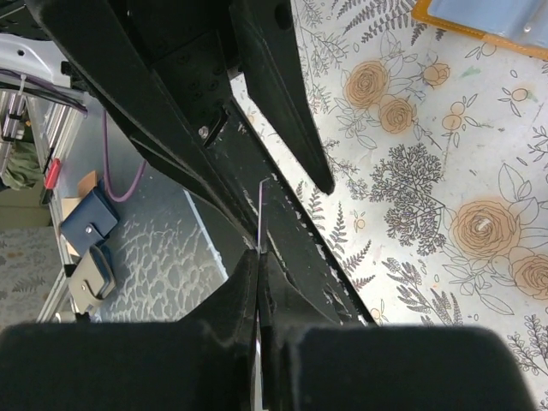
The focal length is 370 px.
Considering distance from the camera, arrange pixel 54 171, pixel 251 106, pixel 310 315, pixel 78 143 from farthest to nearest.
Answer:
pixel 54 171 → pixel 78 143 → pixel 251 106 → pixel 310 315

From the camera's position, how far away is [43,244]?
2.072m

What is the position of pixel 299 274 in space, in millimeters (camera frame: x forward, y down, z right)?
(351, 65, 24)

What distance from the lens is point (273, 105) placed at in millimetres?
175

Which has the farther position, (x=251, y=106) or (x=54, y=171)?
(x=54, y=171)

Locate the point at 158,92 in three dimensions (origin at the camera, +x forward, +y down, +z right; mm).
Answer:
(138, -43, -43)

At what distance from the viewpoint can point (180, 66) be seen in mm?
166

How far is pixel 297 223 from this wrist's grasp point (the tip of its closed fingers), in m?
0.208

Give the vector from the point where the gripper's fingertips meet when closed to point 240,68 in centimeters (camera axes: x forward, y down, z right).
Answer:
(5.1, -9.4, -1.3)

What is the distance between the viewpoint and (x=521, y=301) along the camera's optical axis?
233mm

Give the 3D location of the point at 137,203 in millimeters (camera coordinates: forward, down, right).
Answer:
(564, -3, -211)

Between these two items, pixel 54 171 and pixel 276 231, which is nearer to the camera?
pixel 276 231

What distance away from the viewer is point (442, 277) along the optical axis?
0.266m

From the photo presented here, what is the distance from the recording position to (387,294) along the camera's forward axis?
29.2 centimetres

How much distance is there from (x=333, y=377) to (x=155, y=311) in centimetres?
53.4

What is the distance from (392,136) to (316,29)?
13.5 centimetres

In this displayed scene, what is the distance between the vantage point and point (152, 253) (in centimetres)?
52.7

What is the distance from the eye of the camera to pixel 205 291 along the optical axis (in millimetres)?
442

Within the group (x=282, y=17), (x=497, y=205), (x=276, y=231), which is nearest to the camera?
(x=282, y=17)

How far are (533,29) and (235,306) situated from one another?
25.9cm

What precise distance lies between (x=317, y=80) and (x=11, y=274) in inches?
83.52

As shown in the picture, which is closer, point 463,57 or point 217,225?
point 463,57

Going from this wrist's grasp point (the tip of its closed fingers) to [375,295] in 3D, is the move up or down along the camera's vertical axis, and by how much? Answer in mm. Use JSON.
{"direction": "down", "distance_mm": 53}

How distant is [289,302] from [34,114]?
1.152 metres

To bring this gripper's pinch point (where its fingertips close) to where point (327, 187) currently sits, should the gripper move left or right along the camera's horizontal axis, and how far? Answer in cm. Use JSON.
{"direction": "right", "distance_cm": 3.1}

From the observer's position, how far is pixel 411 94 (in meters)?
0.287

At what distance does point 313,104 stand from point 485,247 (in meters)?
0.188
